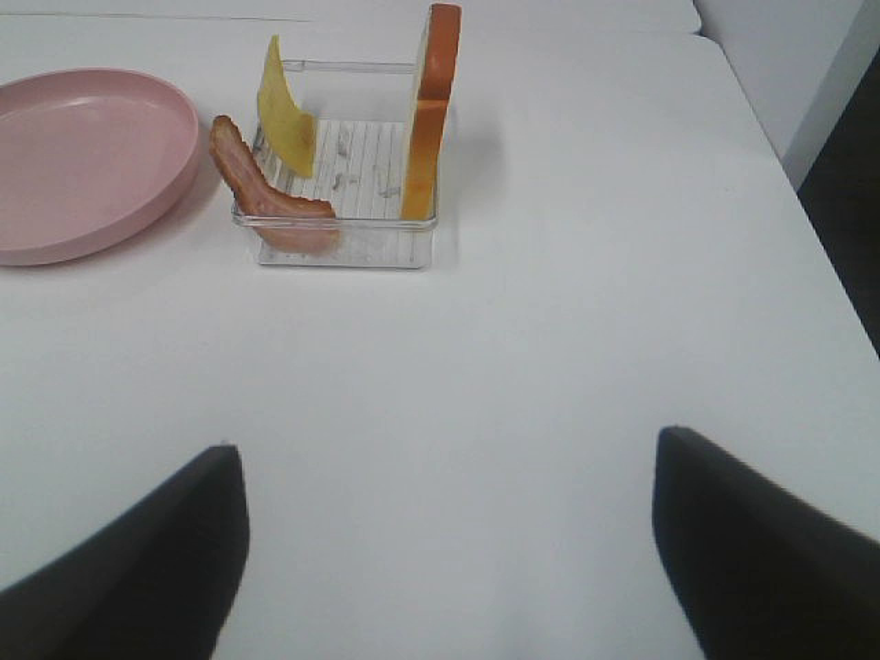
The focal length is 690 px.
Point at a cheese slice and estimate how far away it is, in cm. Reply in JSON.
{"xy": [289, 127], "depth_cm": 53.1}
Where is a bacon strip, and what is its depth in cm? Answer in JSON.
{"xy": [257, 198], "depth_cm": 45.0}
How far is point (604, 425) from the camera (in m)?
0.396
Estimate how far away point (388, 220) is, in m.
0.446
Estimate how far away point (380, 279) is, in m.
0.466
